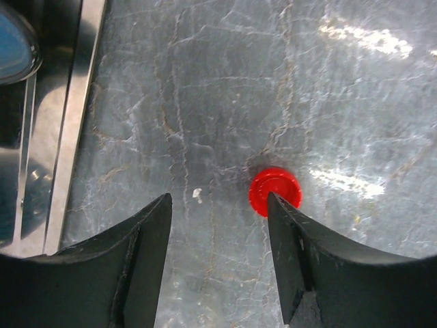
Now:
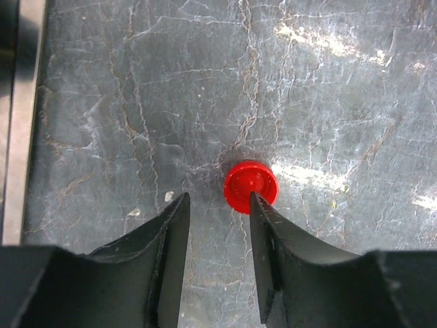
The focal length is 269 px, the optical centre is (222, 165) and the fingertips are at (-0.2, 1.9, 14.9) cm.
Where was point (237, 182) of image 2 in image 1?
[263, 186]
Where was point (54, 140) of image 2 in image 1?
[99, 131]
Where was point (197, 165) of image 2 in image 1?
[226, 166]
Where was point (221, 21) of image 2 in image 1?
[261, 32]
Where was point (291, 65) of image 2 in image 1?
[327, 78]
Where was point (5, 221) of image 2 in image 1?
[52, 199]
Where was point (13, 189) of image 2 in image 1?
[62, 172]
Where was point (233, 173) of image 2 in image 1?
[260, 178]
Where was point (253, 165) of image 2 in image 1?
[280, 172]
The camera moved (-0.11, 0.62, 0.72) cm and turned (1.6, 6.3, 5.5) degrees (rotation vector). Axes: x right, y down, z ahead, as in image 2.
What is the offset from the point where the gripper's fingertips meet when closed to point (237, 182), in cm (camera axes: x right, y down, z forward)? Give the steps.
Same point in image 1: (263, 186)
Lens distortion: small
Corrected for the turn = (263, 186) rotated by (-1.6, -6.3, -5.5) degrees = (235, 191)
Disparity in y = 191 - 182 = 9 px, too small to triangulate
Estimated depth ≈ 15.1 cm
Right of the camera = (x - centre x) × depth / focal length = (237 - 222) × 15.1 / 269 = 0.8 cm
Down from the camera = (y - centre y) × depth / focal length = (182 - 165) × 15.1 / 269 = 1.0 cm
From the fingertips = (right, down, depth) - fingertips = (0.8, 1.0, 15.1) - (-0.2, 1.9, 14.9) = (1.0, -0.9, 0.2) cm
Between the fingers? maybe
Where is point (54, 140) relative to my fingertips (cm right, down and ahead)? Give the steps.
Same point in image 1: (99, 131)
Lens distortion: small
Corrected for the turn = (99, 131) rotated by (-1.6, -6.3, -5.5) degrees = (59, 151)
Disparity in y = 151 - 140 = 11 px
Pixels from centre = 151 - 165 = -14 px
Depth = (focal length × move down - pixels from centre × move ahead) / disparity = (269 × 0.62 - (-14) × 0.72) / 11 = (166.78 - (-10.08)) / 11 = 176.86 / 11 = 16.1 cm
Right of the camera = (x - centre x) × depth / focal length = (54 - 222) × 16.1 / 269 = -10.1 cm
Down from the camera = (y - centre y) × depth / focal length = (140 - 165) × 16.1 / 269 = -1.5 cm
From the fingertips = (right, down, depth) - fingertips = (-10.1, -1.5, 16.1) - (-0.2, 1.9, 14.9) = (-9.9, -3.4, 1.2) cm
Between the fingers? no
